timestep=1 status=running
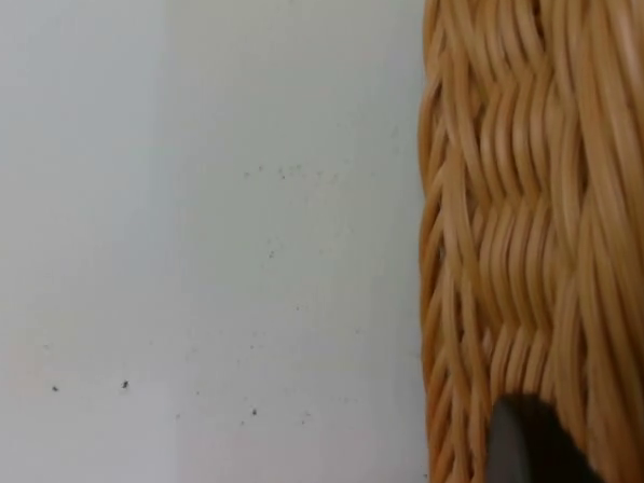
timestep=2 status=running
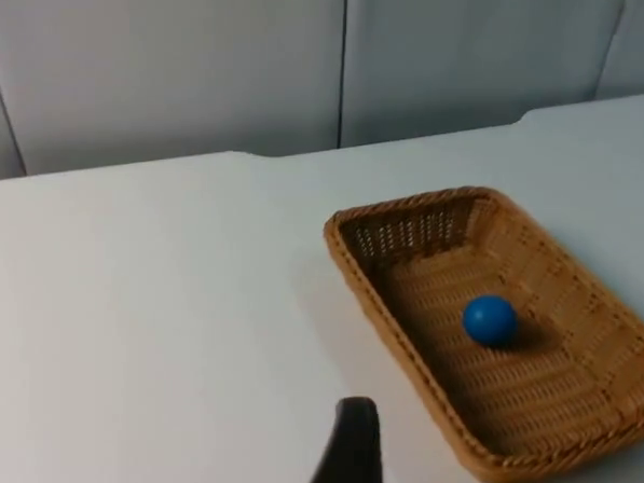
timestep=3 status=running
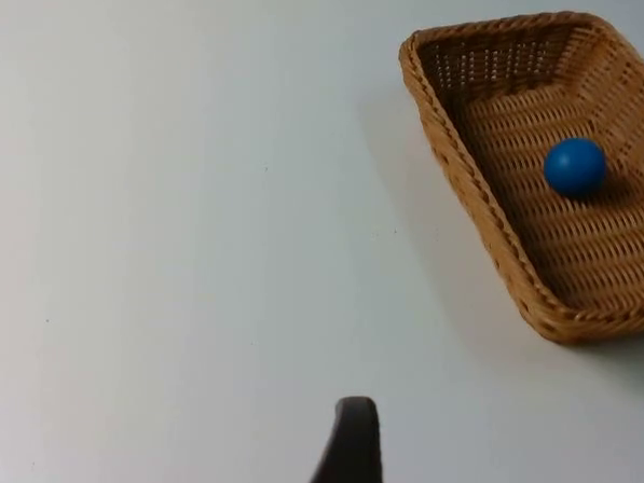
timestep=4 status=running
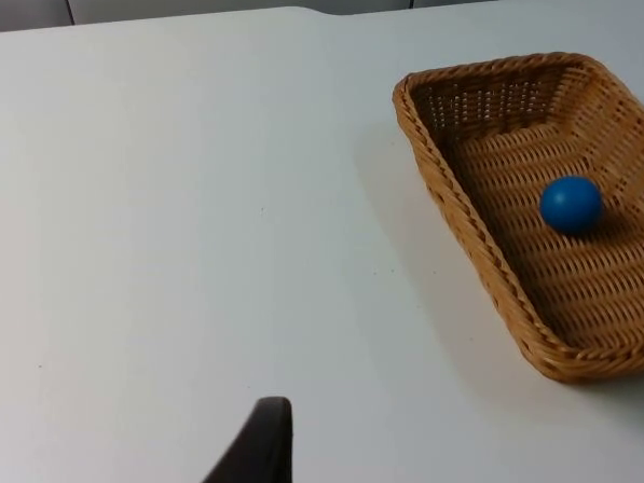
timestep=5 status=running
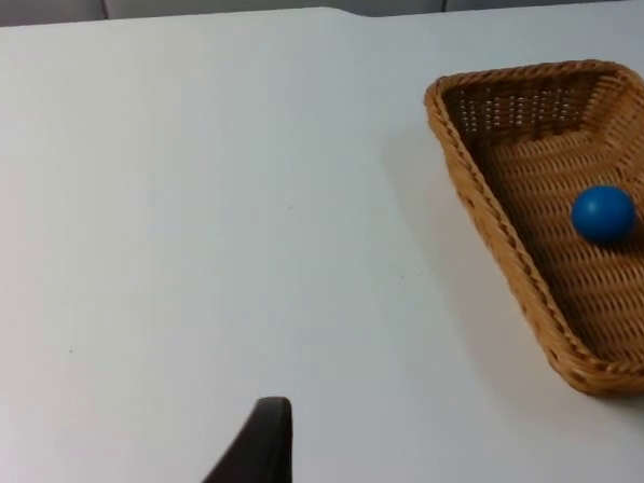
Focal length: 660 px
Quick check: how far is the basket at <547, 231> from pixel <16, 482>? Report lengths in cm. 41.2
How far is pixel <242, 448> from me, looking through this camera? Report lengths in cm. 9.5
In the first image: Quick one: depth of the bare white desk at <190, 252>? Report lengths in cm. 16.2
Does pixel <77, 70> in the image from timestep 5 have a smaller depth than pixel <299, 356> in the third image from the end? No
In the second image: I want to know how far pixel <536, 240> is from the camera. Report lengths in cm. 61.2
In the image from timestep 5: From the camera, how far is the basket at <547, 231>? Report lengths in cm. 52.7
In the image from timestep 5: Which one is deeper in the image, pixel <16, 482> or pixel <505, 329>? pixel <505, 329>
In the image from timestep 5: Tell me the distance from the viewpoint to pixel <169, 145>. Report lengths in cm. 59.9
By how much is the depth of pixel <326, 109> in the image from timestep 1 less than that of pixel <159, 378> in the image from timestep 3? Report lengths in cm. 24.9
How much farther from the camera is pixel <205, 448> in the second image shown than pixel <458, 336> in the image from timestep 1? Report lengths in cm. 35.4
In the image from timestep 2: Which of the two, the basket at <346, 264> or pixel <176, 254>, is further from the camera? pixel <176, 254>
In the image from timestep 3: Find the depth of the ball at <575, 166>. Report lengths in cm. 50.2
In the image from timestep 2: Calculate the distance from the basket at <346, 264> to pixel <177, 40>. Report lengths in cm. 37.3
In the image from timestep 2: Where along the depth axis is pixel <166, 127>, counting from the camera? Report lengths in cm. 83.8
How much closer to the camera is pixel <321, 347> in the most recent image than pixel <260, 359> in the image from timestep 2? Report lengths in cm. 10.6
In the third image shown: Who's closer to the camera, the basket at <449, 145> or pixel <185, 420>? pixel <185, 420>
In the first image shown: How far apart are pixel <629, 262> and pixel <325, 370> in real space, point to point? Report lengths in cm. 9.6
